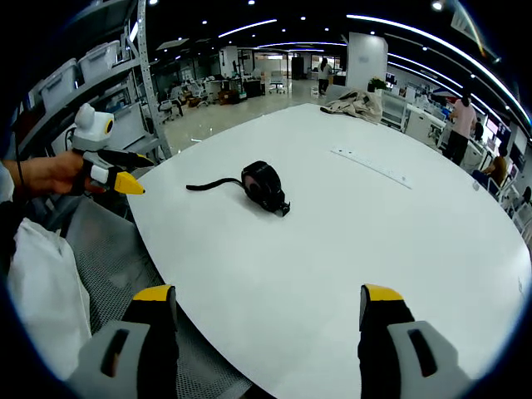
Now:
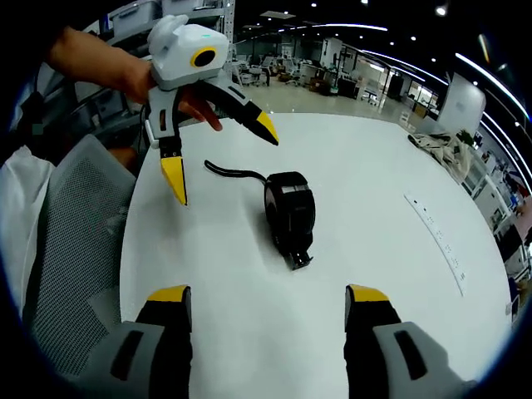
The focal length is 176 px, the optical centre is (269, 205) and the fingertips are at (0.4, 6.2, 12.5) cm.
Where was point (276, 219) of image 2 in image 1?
[259, 191]
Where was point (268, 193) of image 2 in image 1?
[247, 179]
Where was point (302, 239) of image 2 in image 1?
[279, 196]
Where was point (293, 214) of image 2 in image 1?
[268, 183]
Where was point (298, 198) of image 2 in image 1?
[266, 172]
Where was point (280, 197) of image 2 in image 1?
[257, 176]
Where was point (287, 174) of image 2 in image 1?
[253, 163]
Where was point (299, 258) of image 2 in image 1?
[282, 207]
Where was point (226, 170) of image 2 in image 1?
[205, 185]
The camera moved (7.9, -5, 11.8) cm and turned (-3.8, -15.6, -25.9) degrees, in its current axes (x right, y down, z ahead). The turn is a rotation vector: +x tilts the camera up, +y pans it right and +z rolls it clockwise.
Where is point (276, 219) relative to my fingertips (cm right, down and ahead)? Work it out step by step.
Same point in image 1: (259, 191)
Lens distortion: small
With the camera's turn undone = (259, 191) rotated by (3.8, 15.6, 25.9) degrees = (316, 187)
Parallax in x = 316 − 276 = 40 px
Pixels from centre = 316 − 269 = 47 px
Depth = (focal length × move right − pixels from centre × move ahead) / parallax = (176 × 7.9 − 47 × 11.8) / 40 = (1390.4 − 554.6) / 40 = 835.8 / 40 = 20.9 cm
Right of the camera = (x − centre x) × depth / focal length = (276 − 269) × 20.9 / 176 = 0.8 cm
Down from the camera = (y − centre y) × depth / focal length = (219 − 205) × 20.9 / 176 = 1.7 cm
Offset = (right, down, depth) − fingertips = (0.8, 1.7, 20.9) − (0.4, 6.2, 12.5) = (0.4, -4.5, 8.4) cm
Would the fingertips close on that exact spot? no
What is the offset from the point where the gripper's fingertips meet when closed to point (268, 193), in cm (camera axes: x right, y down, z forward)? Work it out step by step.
Same point in image 1: (247, 179)
Lens distortion: small
With the camera's turn undone = (247, 179) rotated by (3.8, 15.6, 25.9) degrees = (310, 171)
Parallax in x = 310 − 268 = 42 px
Pixels from centre = 310 − 269 = 41 px
Depth = (focal length × move right − pixels from centre × move ahead) / parallax = (176 × 7.9 − 41 × 11.8) / 42 = (1390.4 − 483.8) / 42 = 906.6 / 42 = 21.6 cm
Right of the camera = (x − centre x) × depth / focal length = (268 − 269) × 21.6 / 176 = -0.1 cm
Down from the camera = (y − centre y) × depth / focal length = (193 − 205) × 21.6 / 176 = -1.5 cm
Offset = (right, down, depth) − fingertips = (-0.1, -1.5, 21.6) − (0.4, 6.2, 12.5) = (-0.5, -7.7, 9.1) cm
Would the fingertips close on that exact spot? no
